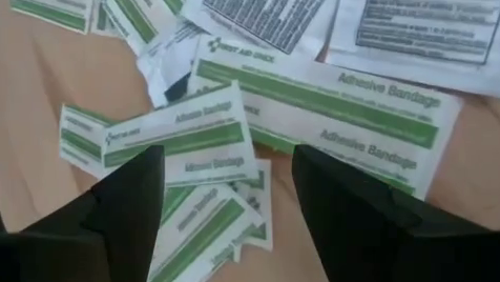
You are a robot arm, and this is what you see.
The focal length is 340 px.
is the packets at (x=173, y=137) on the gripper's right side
No.
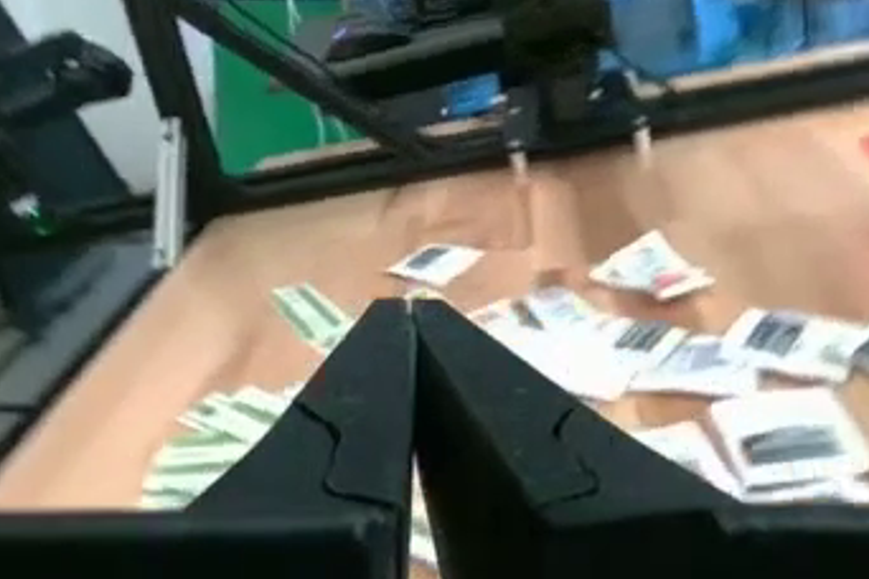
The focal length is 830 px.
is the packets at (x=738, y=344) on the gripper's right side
Yes.
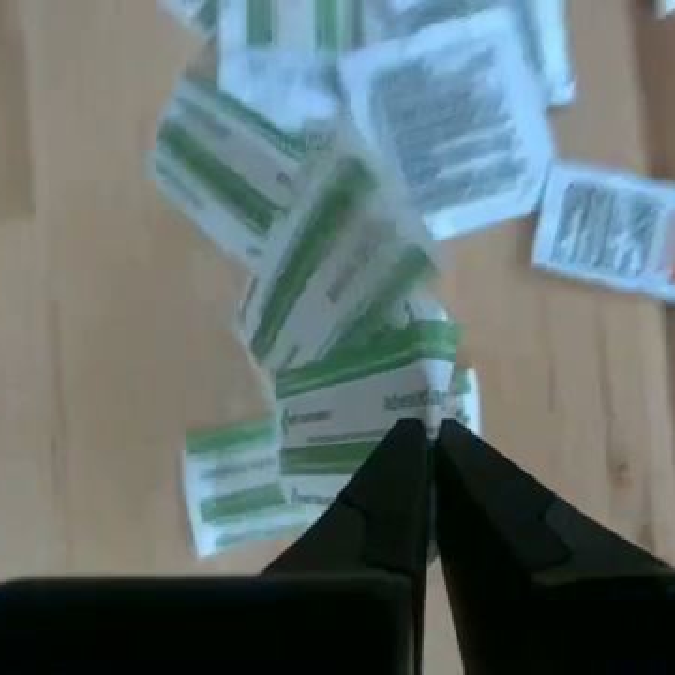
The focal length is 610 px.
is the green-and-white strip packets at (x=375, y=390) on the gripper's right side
No.
